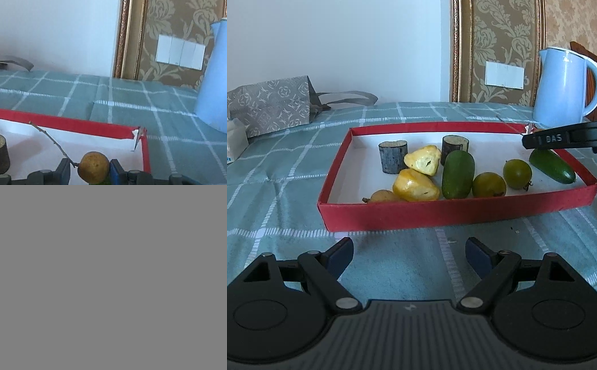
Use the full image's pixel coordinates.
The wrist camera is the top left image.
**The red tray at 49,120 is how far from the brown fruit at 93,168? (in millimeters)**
144 millimeters

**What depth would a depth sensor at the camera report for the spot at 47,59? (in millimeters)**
691 millimeters

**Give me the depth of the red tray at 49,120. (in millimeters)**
248 millimeters

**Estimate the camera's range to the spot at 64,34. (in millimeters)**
664 millimeters

